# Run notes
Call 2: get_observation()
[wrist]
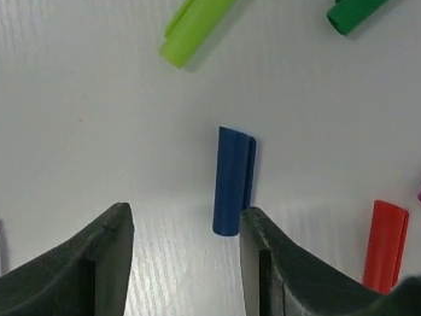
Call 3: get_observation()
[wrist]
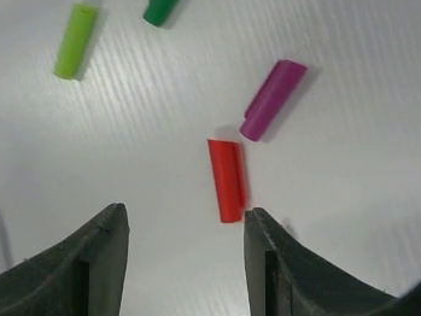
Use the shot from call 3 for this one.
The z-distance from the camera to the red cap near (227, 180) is 0.23 m.
